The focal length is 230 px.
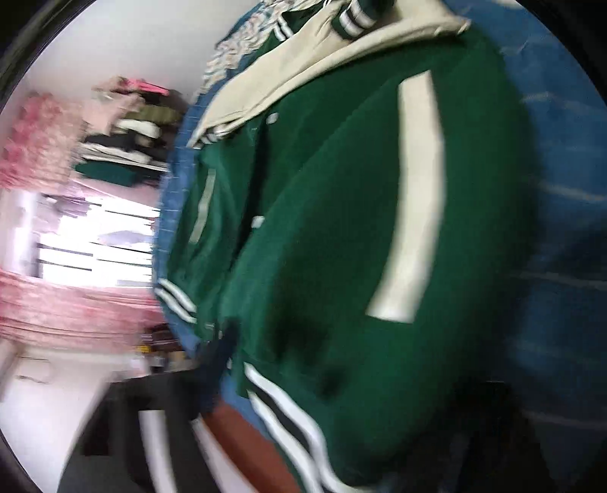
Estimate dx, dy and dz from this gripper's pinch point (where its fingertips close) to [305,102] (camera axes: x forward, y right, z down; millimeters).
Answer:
(76, 0, -196)

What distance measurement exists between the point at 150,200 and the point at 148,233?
386 mm

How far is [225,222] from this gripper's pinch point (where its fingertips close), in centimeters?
19.3

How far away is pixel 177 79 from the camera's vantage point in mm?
1151

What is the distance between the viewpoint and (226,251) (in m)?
0.267

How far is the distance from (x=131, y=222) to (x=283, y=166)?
6.605 ft

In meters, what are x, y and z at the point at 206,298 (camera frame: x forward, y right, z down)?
(0.275, -0.126, 0.055)

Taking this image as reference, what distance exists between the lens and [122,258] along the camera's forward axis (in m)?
1.573

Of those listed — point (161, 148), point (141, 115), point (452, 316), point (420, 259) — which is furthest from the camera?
point (161, 148)

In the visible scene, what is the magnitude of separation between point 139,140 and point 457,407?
193.5cm

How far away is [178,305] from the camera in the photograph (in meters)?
0.324

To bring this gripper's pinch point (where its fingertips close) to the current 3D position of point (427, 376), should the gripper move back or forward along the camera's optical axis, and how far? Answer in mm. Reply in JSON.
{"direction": "back", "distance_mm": 54}

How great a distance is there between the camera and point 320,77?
0.198 metres

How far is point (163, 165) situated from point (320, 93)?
1.688 m

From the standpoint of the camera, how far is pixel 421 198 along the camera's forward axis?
0.350 ft

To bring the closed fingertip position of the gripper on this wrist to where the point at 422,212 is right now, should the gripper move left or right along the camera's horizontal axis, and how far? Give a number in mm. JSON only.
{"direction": "right", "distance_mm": 60}

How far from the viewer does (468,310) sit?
0.074 meters

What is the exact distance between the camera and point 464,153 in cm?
8.8

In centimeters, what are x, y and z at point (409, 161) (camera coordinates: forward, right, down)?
(11.3, 5.9, -5.3)

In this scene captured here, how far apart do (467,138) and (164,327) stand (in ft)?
7.487

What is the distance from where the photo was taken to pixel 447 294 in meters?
0.083

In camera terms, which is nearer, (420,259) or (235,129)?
(420,259)

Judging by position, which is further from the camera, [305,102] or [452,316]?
[305,102]

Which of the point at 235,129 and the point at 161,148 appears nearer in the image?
the point at 235,129

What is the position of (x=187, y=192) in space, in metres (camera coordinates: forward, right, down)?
(0.449, -0.259, -0.139)

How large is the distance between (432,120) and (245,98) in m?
0.310

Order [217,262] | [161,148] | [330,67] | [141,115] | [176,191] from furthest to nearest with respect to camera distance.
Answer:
[161,148]
[141,115]
[176,191]
[217,262]
[330,67]
